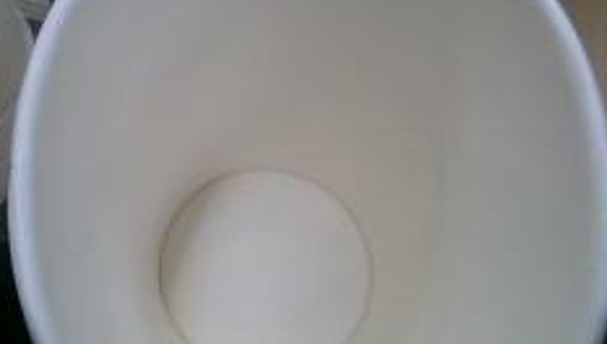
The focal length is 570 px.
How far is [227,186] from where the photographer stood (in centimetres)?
12.4

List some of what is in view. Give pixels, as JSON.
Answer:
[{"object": "cup", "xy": [308, 118]}]

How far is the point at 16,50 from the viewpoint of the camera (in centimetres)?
15.6

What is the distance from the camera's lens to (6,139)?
0.537ft

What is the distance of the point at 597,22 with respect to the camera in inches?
14.32
